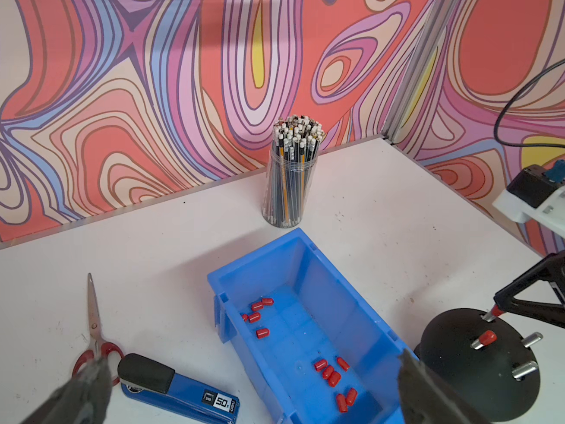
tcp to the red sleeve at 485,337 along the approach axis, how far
16.2 cm.

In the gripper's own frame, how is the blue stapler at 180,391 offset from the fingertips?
8.1 cm to the left, 23.7 cm down, 14.6 cm forward.

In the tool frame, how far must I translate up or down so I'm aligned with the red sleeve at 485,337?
17.4 cm down.

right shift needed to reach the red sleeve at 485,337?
yes

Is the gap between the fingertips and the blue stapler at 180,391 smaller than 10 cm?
no

